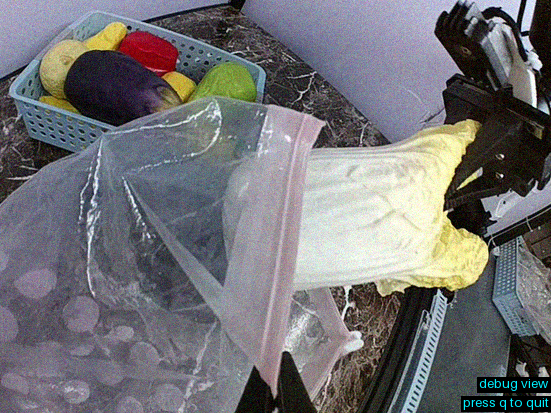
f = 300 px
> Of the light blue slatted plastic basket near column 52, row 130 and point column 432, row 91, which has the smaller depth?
The light blue slatted plastic basket near column 52, row 130
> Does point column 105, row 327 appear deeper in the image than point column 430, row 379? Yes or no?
No
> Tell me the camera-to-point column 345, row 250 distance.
~5.2 inches
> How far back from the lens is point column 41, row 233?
~9.6 inches
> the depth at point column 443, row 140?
~5.9 inches
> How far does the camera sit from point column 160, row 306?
~10.2 inches
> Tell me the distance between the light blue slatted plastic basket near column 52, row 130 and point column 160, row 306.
~9.2 inches
